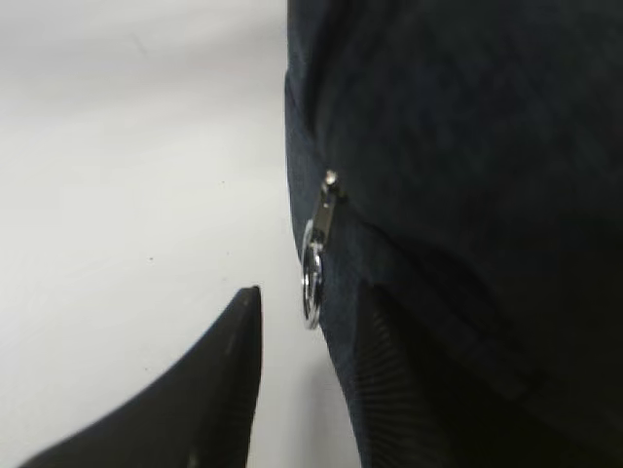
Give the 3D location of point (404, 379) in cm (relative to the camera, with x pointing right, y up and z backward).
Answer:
(1.5, -2.7, -7.8)

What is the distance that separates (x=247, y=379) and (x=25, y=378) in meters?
0.130

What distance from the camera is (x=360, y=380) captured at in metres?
0.115

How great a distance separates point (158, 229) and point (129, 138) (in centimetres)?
7.3

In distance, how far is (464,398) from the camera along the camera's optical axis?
0.237ft

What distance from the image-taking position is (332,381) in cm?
17.5

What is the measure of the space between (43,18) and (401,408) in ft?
1.328

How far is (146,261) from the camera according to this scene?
0.700ft

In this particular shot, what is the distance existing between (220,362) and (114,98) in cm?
25.5

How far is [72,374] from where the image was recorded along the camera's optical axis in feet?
0.595

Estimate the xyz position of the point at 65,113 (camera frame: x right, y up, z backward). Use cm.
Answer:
(-14.7, 6.1, -28.6)

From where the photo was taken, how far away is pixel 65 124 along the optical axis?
0.919ft

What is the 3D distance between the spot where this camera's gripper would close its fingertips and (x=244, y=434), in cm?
3.3

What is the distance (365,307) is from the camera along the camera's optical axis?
0.352 ft

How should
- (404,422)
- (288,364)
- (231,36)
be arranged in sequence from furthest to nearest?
1. (231,36)
2. (288,364)
3. (404,422)

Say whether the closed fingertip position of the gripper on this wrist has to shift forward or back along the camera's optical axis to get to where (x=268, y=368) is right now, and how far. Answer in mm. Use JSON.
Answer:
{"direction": "forward", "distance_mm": 58}

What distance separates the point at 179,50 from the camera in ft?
1.069

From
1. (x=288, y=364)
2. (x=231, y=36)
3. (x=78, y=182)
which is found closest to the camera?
(x=288, y=364)

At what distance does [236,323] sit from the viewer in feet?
0.314

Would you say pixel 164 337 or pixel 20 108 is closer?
pixel 164 337

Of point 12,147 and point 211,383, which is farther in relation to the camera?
point 12,147

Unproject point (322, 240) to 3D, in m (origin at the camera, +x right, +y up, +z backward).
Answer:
(0.002, -0.006, -0.124)

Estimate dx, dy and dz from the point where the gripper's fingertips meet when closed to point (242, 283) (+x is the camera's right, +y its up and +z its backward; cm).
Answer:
(-2.9, -0.3, -8.2)

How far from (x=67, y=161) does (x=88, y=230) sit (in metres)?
0.055

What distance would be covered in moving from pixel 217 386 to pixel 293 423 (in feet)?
0.335

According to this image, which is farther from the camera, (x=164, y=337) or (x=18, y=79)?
(x=18, y=79)

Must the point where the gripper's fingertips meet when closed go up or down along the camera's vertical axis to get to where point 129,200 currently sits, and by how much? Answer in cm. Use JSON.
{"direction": "up", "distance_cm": 3.3}
